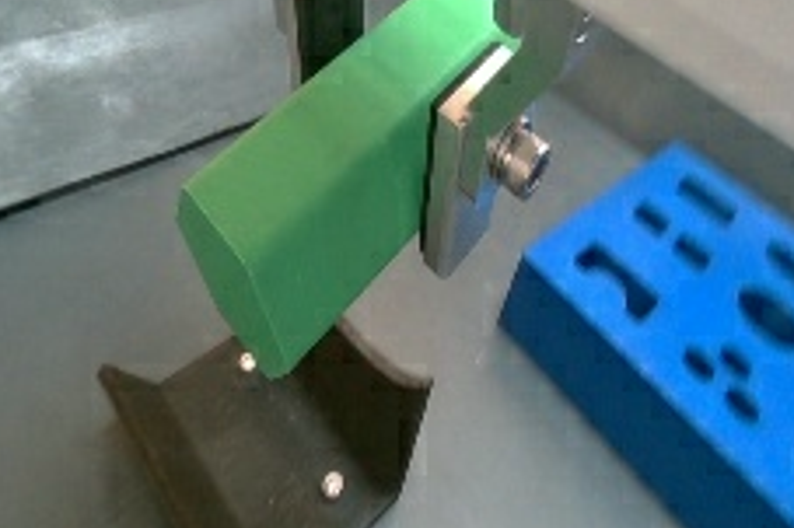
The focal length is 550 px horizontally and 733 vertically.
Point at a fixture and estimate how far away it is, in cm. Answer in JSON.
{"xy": [257, 480], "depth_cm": 27.8}
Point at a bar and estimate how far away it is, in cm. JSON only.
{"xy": [316, 183], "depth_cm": 12.1}
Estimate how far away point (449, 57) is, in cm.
13.9
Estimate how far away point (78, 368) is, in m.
0.306
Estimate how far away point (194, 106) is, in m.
0.437
